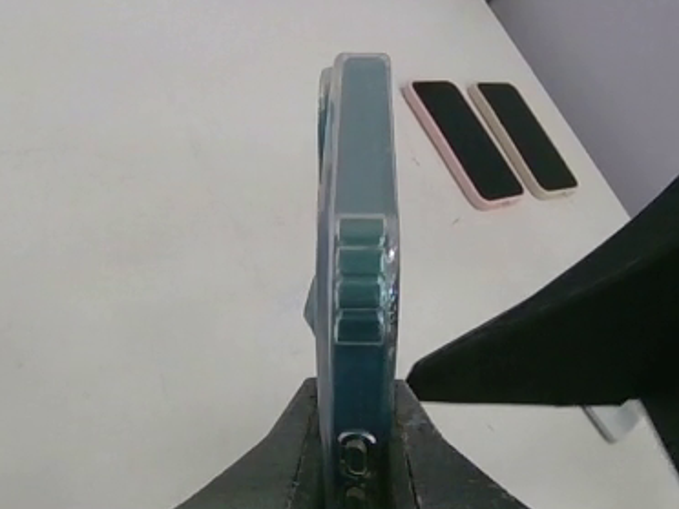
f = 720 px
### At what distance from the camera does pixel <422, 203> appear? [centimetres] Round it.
about 63 cm

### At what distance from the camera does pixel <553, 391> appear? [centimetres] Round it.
about 21 cm

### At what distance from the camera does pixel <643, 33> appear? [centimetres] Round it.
about 83 cm

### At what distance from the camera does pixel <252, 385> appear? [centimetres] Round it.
about 45 cm

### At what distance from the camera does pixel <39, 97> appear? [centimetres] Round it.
about 49 cm

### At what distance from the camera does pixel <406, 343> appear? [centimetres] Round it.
about 53 cm

